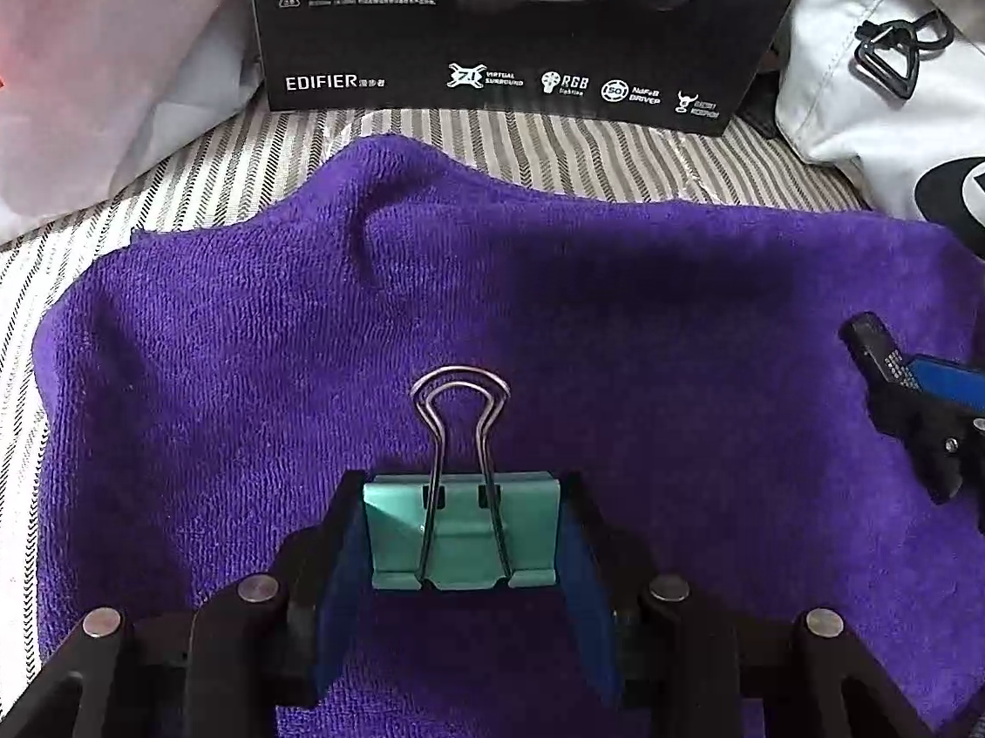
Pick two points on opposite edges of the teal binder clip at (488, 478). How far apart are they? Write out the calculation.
Physical size ≈ 3.7 cm
Opposite edges: (376, 478), (553, 478)
Size in pixels = 553 - 376 = 177 px
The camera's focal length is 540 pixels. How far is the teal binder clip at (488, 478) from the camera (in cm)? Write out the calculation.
Depth = focal length · physical size / size in pixels = 540 · 3.7 / 177 = 11.3 cm
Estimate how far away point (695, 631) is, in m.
0.062
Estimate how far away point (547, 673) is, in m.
0.109
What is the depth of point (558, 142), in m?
0.204
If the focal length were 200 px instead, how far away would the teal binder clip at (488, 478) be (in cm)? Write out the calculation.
Depth = focal length · physical size / size in pixels = 200 · 3.7 / 177 = 4.2 cm
